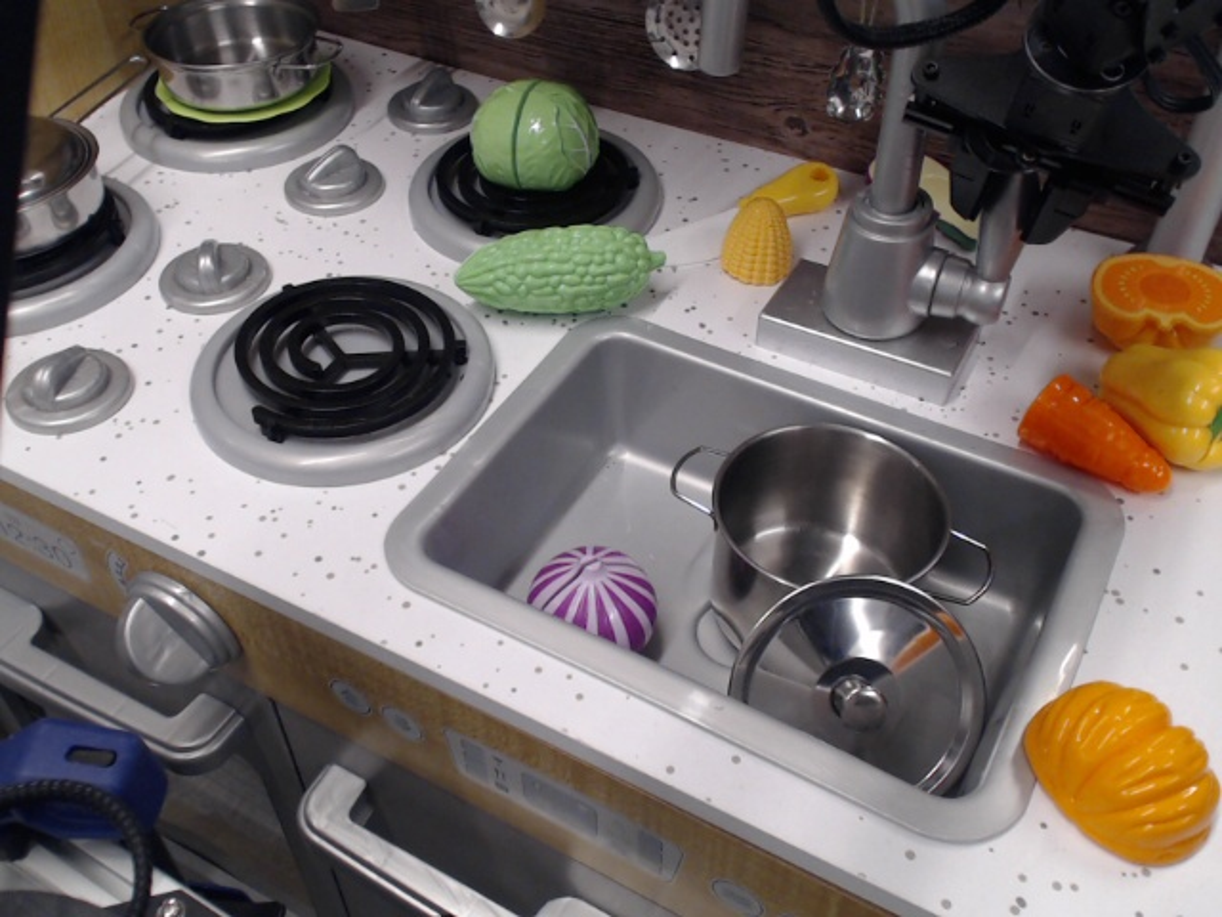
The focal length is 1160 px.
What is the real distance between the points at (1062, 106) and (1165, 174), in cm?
4.9
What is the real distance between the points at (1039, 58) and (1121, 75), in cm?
2.6
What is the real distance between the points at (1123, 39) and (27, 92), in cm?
32.3
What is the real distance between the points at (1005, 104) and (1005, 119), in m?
0.007
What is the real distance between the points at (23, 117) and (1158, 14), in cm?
30.6
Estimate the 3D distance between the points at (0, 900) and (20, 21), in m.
0.21
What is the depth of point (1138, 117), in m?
0.41
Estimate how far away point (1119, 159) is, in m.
0.41
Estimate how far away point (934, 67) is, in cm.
42.2
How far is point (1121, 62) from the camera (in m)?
0.36
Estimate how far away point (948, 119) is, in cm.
43.6
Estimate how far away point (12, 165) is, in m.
0.13
